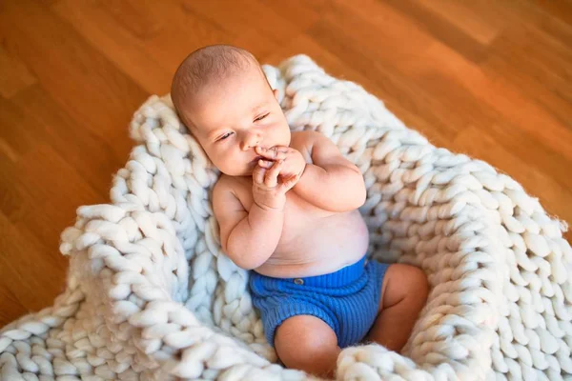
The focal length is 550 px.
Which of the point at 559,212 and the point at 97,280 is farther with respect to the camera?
the point at 559,212

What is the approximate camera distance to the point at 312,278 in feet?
2.88

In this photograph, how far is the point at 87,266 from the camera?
0.71 m

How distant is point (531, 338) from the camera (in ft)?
2.55

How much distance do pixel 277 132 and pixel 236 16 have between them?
22.7 inches

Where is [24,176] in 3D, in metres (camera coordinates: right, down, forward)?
(-0.53, -0.03, 1.11)

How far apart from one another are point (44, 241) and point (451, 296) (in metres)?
0.75

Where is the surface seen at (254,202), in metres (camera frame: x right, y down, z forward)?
(-0.05, 0.02, 0.85)

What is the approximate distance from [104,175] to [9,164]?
0.20 metres

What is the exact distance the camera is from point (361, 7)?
1.29m

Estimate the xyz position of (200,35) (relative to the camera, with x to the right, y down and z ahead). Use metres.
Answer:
(-0.20, -0.36, 1.26)

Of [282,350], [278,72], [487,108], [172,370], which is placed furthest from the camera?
[487,108]

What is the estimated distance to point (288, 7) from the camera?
4.25 ft

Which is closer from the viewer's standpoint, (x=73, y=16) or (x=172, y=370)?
(x=172, y=370)

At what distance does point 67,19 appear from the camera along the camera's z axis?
1290 millimetres

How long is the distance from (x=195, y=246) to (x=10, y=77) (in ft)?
2.14

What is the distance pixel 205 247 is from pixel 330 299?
22 centimetres

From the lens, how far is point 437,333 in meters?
0.69

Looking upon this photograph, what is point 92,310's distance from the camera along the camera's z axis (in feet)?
2.57

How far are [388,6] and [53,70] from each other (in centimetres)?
78

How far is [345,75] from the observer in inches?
47.9

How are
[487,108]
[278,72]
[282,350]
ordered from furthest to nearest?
[487,108] → [278,72] → [282,350]

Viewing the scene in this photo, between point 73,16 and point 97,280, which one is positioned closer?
point 97,280
